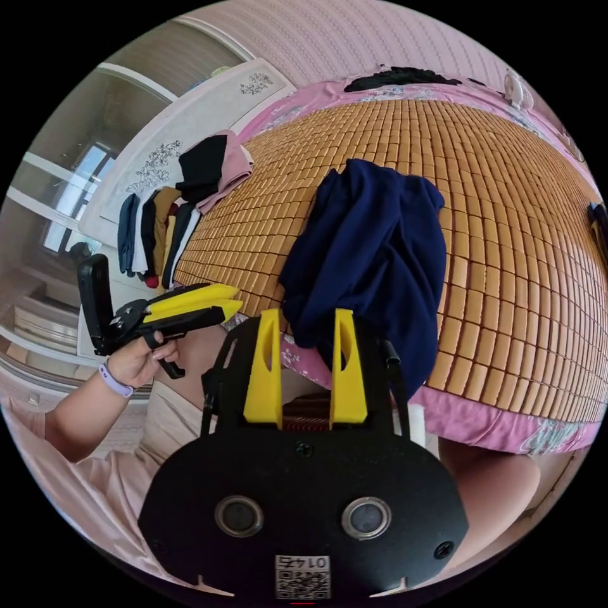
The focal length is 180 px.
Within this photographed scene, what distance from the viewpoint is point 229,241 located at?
0.414 meters

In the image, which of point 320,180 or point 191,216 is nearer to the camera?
point 320,180

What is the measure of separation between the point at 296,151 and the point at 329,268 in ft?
1.558

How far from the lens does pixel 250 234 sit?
1.234 ft

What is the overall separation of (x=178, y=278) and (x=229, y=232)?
30.3 centimetres

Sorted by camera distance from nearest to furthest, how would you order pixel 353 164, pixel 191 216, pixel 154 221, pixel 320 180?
1. pixel 353 164
2. pixel 320 180
3. pixel 154 221
4. pixel 191 216

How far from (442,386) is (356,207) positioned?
0.228 meters

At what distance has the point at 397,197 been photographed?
17.6cm

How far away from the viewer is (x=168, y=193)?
17.11 inches

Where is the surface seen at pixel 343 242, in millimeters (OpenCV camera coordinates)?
(43, -74, 185)

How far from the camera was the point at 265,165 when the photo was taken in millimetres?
468

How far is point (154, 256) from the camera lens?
0.491 metres

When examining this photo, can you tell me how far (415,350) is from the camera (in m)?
0.152

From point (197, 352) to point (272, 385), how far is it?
0.358m

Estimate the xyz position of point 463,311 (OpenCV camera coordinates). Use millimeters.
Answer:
(185, 2, 158)

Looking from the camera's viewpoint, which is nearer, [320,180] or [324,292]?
[324,292]

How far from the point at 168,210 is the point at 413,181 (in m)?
0.708

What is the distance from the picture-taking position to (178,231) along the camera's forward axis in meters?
0.534

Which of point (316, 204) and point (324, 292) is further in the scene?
point (316, 204)

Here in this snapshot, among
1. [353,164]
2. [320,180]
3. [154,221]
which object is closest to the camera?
[353,164]

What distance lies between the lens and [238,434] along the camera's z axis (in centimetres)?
4.7

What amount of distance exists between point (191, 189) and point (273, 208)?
1.281 feet

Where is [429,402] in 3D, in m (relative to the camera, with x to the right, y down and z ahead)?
(0.141, 0.105, 0.156)
